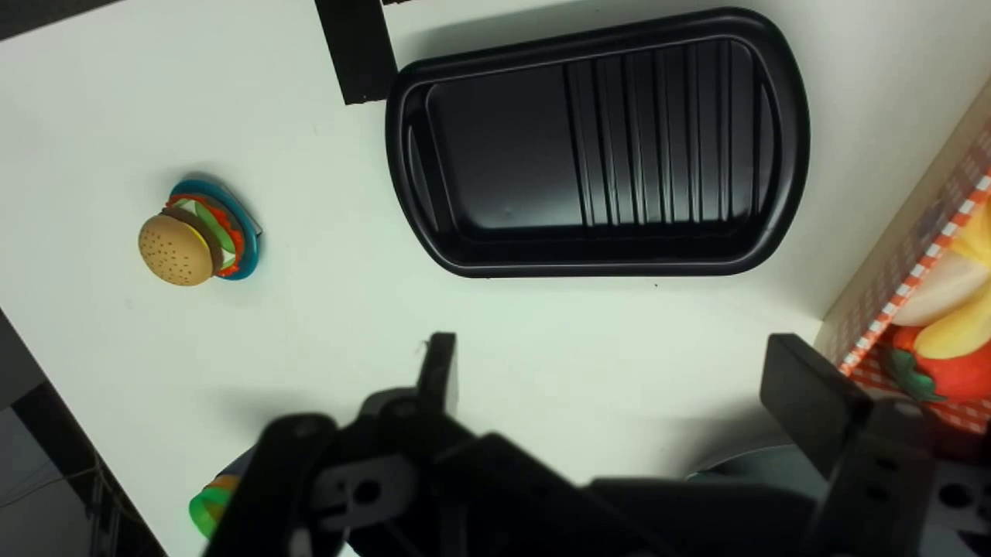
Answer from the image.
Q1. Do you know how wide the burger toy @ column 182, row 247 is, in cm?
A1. 8.8

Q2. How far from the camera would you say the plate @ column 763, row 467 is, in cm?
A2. 43.3

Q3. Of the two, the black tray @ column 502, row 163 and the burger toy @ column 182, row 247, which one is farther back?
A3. burger toy

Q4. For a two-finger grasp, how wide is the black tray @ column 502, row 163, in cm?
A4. 15.3

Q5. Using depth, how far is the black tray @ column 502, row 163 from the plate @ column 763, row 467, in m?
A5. 0.302

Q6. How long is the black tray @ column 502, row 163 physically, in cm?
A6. 26.4

